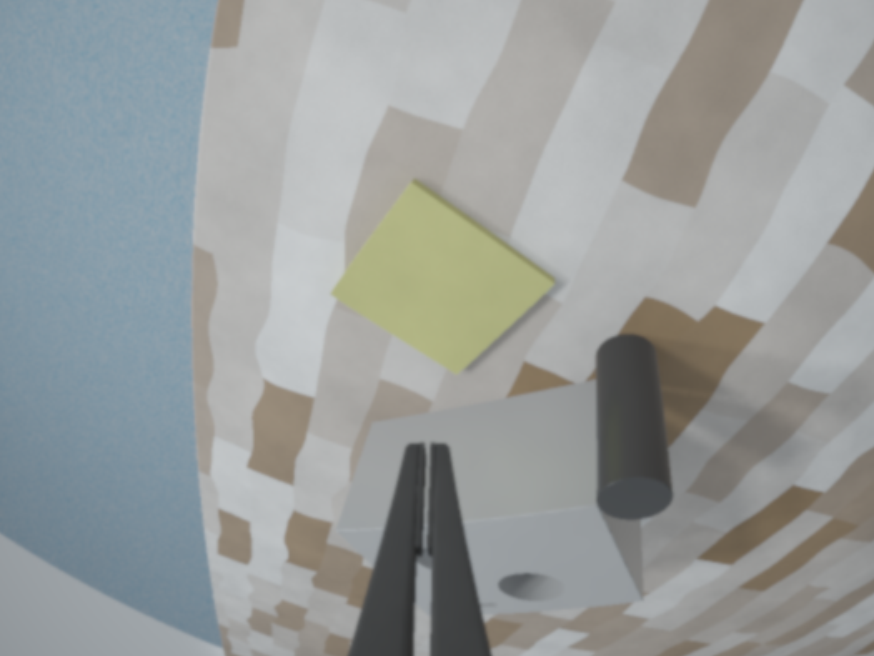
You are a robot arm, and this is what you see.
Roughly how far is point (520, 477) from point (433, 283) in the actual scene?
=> About 8.9 cm.
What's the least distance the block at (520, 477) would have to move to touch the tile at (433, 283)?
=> About 2.5 cm.
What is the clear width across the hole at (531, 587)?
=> About 3.3 cm.
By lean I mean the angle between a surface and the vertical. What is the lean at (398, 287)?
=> About 90°.
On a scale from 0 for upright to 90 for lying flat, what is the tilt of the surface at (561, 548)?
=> About 90°.
